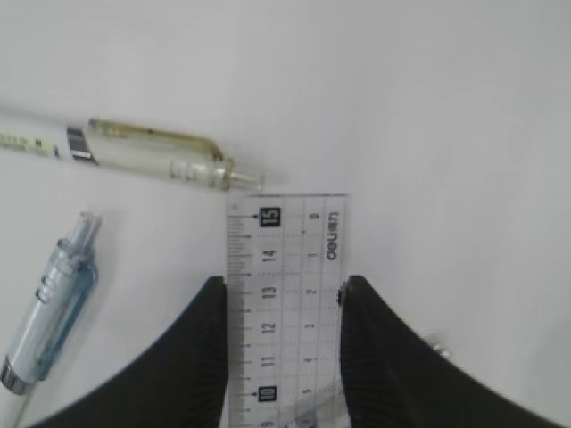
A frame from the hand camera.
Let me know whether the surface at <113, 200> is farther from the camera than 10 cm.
yep
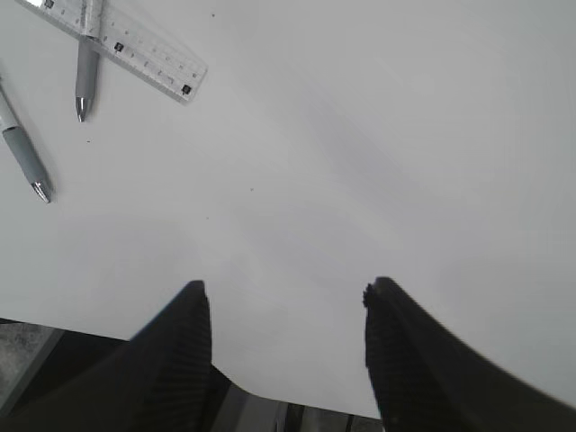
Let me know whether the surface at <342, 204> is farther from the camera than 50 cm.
nope
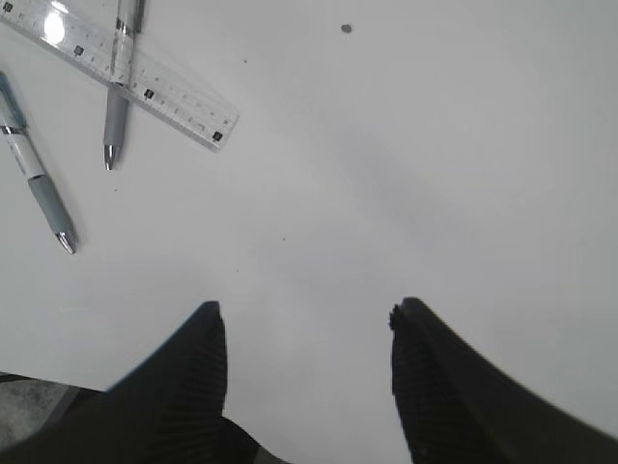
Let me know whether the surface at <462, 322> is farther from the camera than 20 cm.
yep
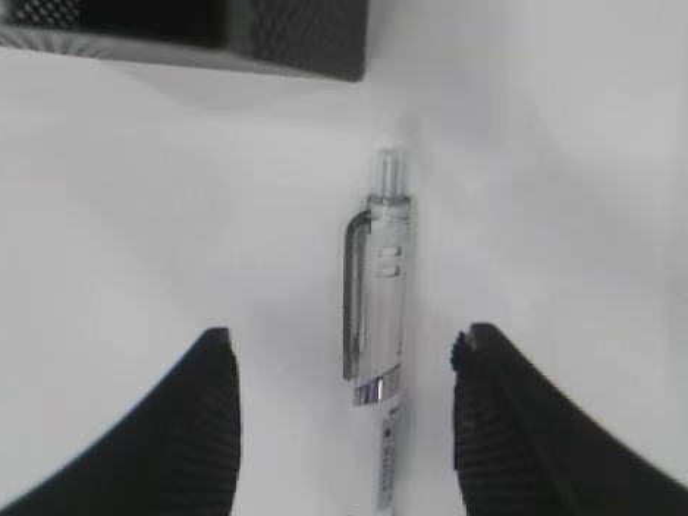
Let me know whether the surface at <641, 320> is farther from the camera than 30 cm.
nope
